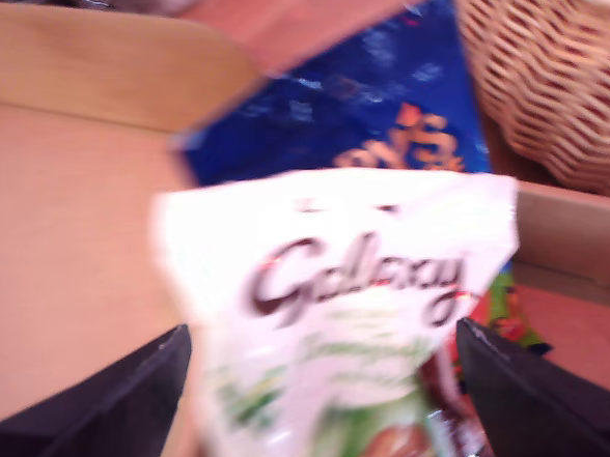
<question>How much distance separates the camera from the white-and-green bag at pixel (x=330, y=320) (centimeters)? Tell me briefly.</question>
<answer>13.3 centimeters or so.</answer>
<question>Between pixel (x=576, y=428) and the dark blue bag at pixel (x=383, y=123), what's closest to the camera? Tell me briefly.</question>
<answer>Closer: pixel (x=576, y=428)</answer>
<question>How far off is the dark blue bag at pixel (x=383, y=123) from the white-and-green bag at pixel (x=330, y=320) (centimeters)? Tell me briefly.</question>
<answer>roughly 6.5 centimeters</answer>
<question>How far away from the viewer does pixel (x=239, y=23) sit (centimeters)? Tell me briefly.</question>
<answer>Roughly 30.6 centimeters.</answer>
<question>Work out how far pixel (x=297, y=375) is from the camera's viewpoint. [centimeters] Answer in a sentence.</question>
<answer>Its depth is about 13.0 centimeters.</answer>
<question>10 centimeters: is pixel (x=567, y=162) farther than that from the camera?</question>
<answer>Yes.</answer>
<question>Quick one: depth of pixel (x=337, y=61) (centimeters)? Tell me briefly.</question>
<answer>Looks like 14.5 centimeters.</answer>
